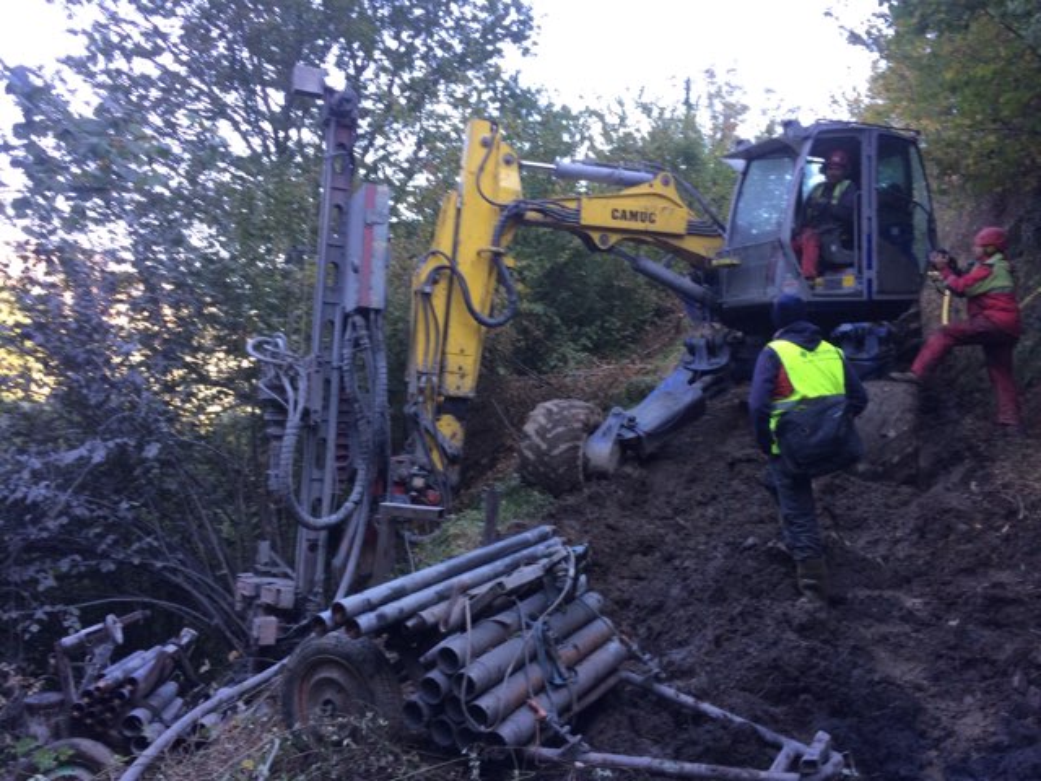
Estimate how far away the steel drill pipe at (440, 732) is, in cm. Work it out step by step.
Endpoints: (442, 715), (442, 747)
True size ≈ 13.7 cm
Apparent size = 747 - 715 = 32 px
Focal length ≈ 1160 px
Depth = focal length × true size / apparent size = 1160 × 13.7 / 32 = 496.6 cm
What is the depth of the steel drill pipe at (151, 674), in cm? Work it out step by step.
Endpoints: (130, 697), (173, 660)
True size ≈ 33.9 cm
Apparent size = √((173 - 130)² + (697 - 660)²) = 57 px
Depth = focal length × true size / apparent size = 1160 × 33.9 / 57 = 689.9 cm
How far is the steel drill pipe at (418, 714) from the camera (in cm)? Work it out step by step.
Endpoints: (405, 702), (431, 724)
True size ≈ 14.7 cm
Apparent size = √((431 - 405)² + (724 - 702)²) = 34 px
Depth = focal length × true size / apparent size = 1160 × 14.7 / 34 = 501.5 cm
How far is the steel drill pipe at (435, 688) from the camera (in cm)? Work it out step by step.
Endpoints: (437, 668), (437, 704)
True size ≈ 15.3 cm
Apparent size = 704 - 668 = 36 px
Depth = focal length × true size / apparent size = 1160 × 15.3 / 36 = 493.0 cm
